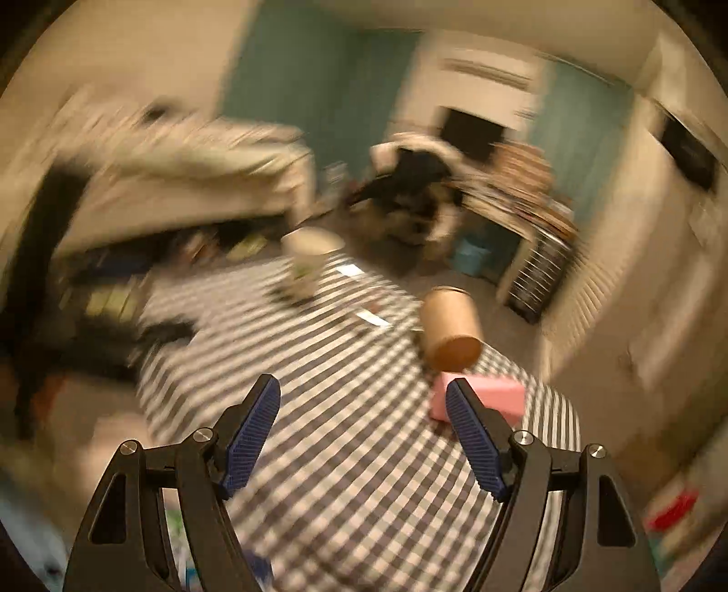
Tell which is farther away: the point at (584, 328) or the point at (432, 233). the point at (432, 233)
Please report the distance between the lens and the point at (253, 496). approx. 16.1 cm
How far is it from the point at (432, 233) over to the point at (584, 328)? approx. 112.1 cm
